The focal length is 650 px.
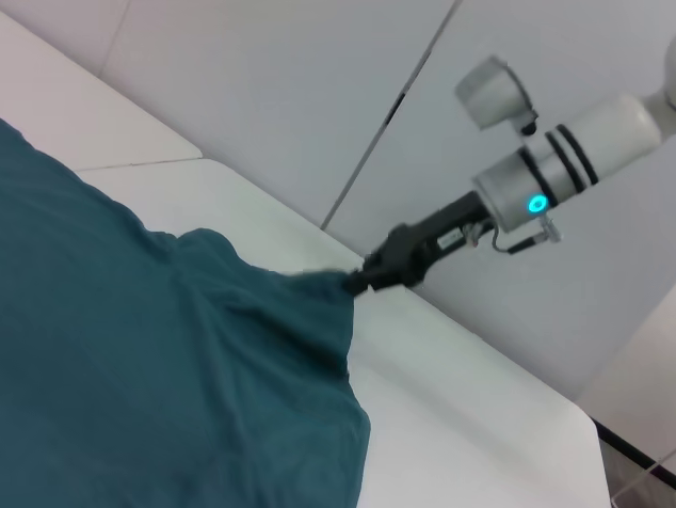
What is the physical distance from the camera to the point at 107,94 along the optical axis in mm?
844

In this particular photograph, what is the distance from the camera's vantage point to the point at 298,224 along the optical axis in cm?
80.4

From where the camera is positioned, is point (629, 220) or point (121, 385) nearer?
point (121, 385)

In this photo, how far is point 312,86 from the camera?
806 mm

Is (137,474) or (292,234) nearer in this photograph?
(137,474)

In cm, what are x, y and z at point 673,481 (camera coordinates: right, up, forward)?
(124.4, -84.7, 244.4)

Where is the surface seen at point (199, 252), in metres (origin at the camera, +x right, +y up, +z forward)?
(-0.121, 0.001, 0.568)

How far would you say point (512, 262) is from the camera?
30.58 inches

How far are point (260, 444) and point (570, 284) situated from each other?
48.6cm

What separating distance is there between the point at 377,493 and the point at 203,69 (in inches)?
23.97

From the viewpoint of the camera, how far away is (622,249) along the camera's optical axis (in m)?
0.74

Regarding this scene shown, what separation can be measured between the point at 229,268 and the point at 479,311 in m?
0.36

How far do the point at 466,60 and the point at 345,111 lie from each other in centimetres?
15.3

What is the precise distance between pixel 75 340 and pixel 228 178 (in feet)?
1.45

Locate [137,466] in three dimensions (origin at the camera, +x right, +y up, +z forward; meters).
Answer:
(-0.105, -0.111, 0.340)

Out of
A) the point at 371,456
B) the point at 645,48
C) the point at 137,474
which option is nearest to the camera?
the point at 137,474

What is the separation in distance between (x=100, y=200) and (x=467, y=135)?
41.6 centimetres

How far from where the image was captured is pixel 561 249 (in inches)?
29.83

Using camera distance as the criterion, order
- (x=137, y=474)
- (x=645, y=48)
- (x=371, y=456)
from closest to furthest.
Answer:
1. (x=137, y=474)
2. (x=371, y=456)
3. (x=645, y=48)

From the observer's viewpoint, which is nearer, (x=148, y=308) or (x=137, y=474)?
(x=137, y=474)

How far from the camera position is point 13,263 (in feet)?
1.43

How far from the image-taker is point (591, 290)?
29.83 inches

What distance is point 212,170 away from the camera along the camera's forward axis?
809mm
